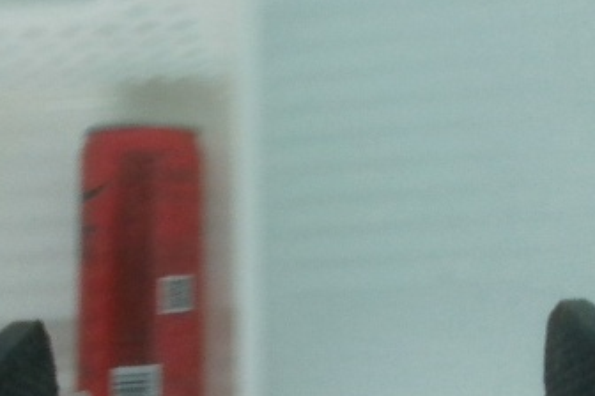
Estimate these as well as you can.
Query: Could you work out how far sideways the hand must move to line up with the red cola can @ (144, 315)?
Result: 5.7 cm left or so.
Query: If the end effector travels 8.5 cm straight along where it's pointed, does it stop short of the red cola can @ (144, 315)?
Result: Yes
